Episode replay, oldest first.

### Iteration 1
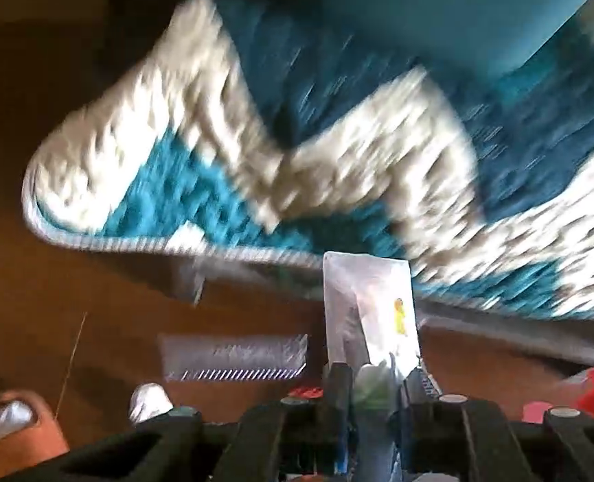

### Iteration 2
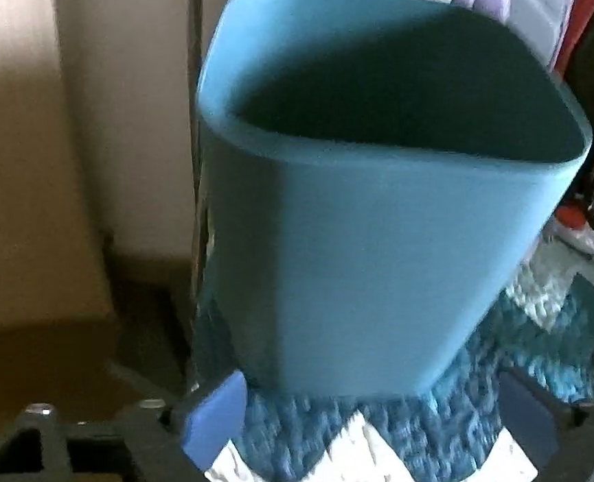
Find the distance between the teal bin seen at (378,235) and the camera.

10.2 inches.

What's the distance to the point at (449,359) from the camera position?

15.8 inches.

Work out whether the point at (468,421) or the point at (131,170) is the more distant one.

The point at (131,170).

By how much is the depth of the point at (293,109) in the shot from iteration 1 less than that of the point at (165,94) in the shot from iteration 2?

17.3 inches.

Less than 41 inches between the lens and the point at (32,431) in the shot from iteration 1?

Yep.

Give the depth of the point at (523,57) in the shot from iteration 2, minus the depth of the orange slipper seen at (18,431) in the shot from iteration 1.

-5.9 inches.

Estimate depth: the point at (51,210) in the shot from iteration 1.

13.3 inches.

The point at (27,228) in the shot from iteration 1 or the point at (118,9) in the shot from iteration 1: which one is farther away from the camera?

The point at (118,9) in the shot from iteration 1.

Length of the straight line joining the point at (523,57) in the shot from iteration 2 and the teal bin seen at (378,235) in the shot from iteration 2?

7.5 inches.

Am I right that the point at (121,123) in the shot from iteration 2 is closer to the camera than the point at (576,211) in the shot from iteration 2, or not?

Nope.

